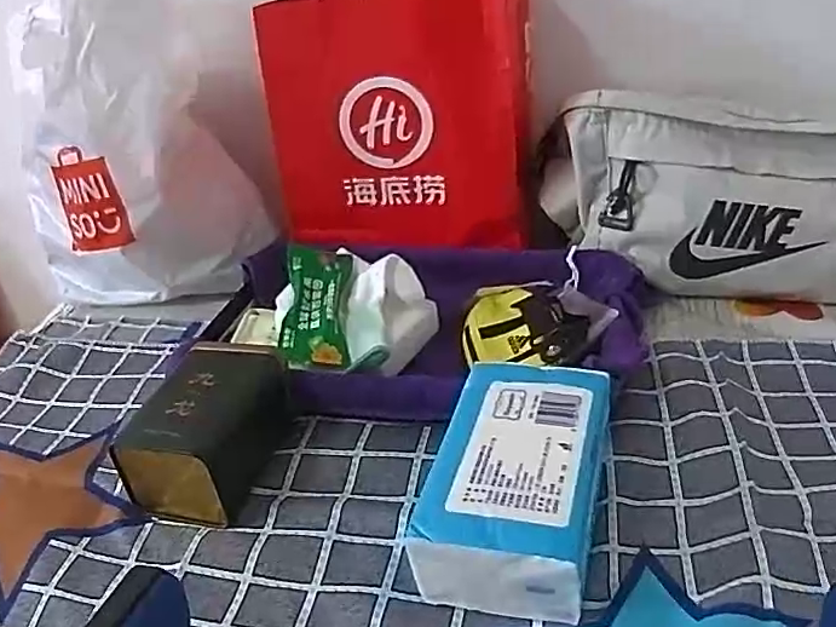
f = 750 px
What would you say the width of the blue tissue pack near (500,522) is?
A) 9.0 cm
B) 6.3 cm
A) 9.0 cm

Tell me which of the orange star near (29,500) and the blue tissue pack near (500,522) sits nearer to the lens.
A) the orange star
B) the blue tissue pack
B) the blue tissue pack

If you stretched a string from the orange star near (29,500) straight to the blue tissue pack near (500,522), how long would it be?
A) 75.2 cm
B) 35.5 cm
B) 35.5 cm

